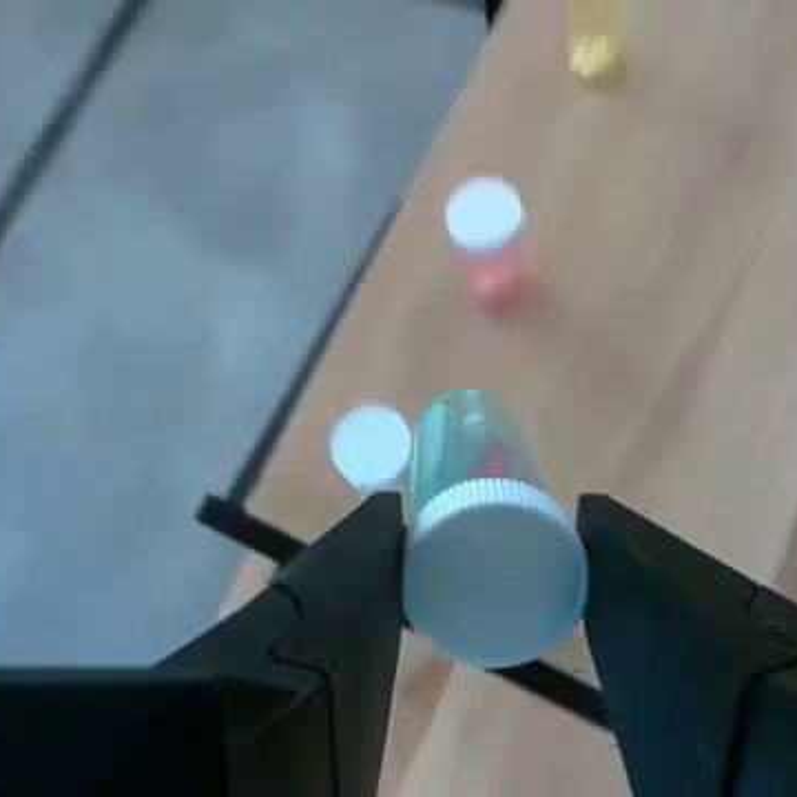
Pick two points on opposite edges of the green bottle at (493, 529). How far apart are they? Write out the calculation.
True size ≈ 2.1 cm
Edges: (408, 529), (574, 529)
Size in the image = 574 − 408 = 166 px
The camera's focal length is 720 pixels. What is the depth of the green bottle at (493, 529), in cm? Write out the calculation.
Depth = focal length × true size ÷ size in the image = 720 × 2.1 ÷ 166 = 9.1 cm
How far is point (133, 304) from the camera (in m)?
1.535
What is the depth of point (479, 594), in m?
0.094
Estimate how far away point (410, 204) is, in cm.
31.9
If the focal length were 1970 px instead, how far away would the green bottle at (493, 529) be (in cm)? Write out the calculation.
Depth = focal length × true size ÷ size in the image = 1970 × 2.1 ÷ 166 = 24.9 cm
